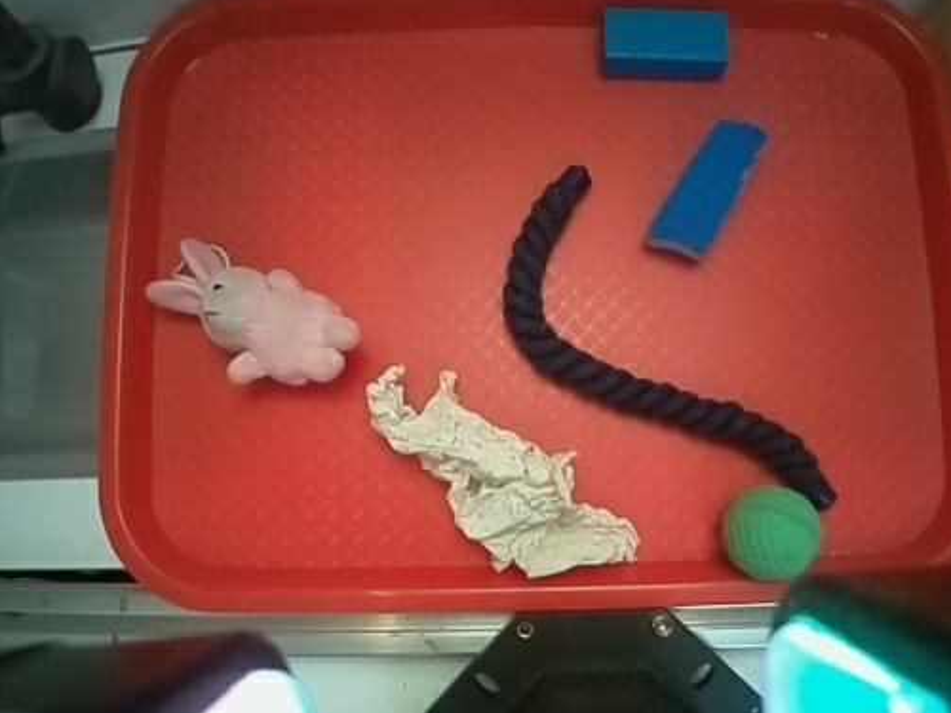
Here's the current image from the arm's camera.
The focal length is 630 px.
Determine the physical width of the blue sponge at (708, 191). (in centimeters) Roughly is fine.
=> 3 cm
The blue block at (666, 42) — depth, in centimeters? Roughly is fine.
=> 29 cm
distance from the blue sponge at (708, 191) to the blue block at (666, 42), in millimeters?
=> 81 mm
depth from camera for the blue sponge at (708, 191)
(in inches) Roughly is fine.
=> 11 in
